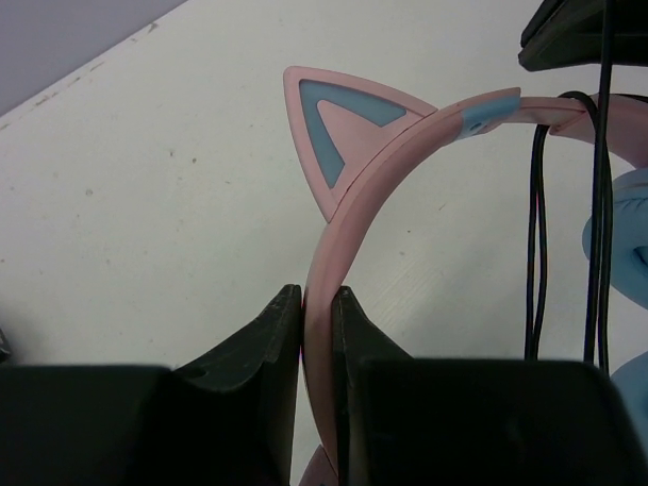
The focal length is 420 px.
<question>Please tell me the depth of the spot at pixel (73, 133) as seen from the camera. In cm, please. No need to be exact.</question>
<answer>45 centimetres</answer>
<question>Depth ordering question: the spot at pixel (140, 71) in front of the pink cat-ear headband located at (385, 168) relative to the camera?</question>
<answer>No</answer>
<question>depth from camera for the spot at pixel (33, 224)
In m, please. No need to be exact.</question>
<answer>0.41 metres</answer>
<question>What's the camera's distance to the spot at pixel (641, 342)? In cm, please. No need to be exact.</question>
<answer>33 centimetres</answer>
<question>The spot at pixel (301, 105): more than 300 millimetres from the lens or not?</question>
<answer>No</answer>
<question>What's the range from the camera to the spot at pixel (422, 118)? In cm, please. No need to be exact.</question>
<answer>14 centimetres</answer>
